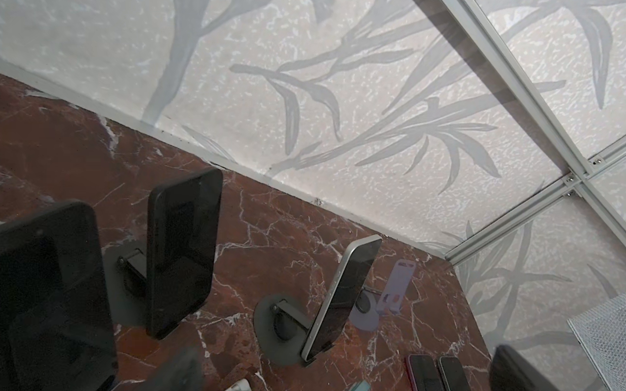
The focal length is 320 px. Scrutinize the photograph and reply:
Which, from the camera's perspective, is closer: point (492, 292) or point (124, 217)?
point (124, 217)

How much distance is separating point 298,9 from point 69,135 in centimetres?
30.3

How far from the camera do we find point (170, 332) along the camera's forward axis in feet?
1.08

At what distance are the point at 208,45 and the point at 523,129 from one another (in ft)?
1.95

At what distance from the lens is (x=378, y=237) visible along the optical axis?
1.206 feet

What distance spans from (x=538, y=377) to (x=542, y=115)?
60.8cm

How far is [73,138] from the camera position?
1.315 feet

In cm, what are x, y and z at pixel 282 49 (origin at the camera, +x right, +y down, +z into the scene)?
(-3.9, -19.0, 44.9)

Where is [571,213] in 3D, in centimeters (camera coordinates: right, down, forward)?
(61.9, 4.0, 71.3)

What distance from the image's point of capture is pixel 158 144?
0.47 m

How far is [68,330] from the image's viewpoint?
0.701ft

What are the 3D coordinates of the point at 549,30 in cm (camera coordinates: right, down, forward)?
(37.4, -24.3, 46.3)

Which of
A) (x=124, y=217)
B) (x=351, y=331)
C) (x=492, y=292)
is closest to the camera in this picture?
(x=124, y=217)

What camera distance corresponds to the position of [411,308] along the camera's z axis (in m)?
0.63

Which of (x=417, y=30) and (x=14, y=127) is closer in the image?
(x=14, y=127)

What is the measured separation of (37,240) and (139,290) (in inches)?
7.35

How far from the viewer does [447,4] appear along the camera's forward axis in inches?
14.91

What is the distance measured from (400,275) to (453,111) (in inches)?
11.56

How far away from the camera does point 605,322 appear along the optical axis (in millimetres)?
563

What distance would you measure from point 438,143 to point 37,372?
60.4 cm

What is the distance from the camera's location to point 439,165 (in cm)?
65.7

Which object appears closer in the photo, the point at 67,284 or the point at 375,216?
the point at 67,284

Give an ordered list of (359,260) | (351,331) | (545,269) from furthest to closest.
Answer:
(545,269)
(351,331)
(359,260)
